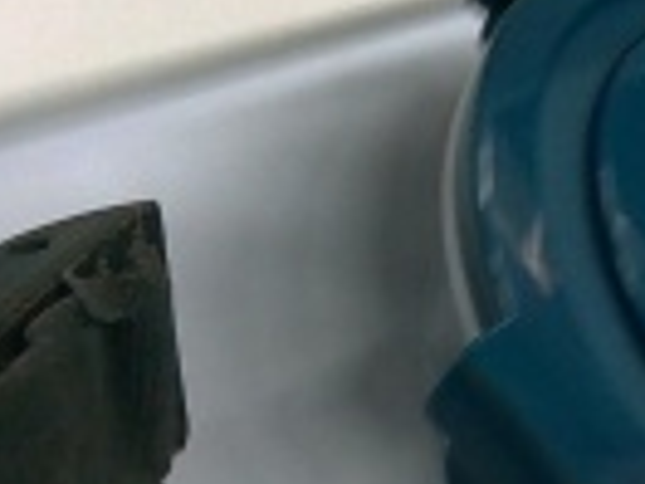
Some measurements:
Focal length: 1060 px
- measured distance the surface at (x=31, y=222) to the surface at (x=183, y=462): 51 mm
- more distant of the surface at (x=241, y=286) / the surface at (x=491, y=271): The surface at (x=241, y=286)
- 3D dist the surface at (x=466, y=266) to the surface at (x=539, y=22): 46 mm
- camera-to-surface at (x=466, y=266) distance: 148 mm
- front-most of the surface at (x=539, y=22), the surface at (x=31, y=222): The surface at (x=539, y=22)
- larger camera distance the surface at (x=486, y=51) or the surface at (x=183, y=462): The surface at (x=183, y=462)
